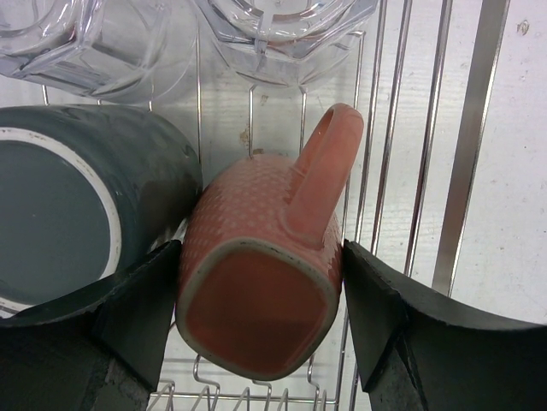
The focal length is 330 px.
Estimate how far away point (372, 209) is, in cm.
23.7
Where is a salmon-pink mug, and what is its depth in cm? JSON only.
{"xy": [261, 278], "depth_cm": 10.9}
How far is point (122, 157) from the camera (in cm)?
12.2
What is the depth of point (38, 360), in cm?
6.1
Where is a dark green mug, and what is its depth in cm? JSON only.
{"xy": [101, 183], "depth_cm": 11.4}
